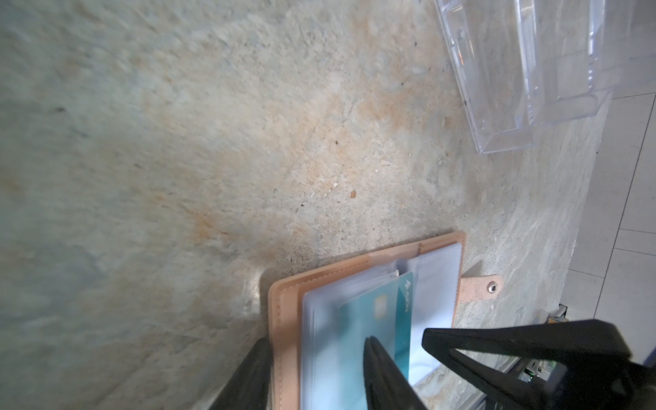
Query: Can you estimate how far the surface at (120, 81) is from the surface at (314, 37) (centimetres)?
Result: 6.6 centimetres
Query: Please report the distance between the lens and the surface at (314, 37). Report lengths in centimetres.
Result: 8.9 centimetres
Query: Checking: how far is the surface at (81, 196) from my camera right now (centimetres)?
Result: 6.1 centimetres
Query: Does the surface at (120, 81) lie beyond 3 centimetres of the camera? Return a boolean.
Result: true
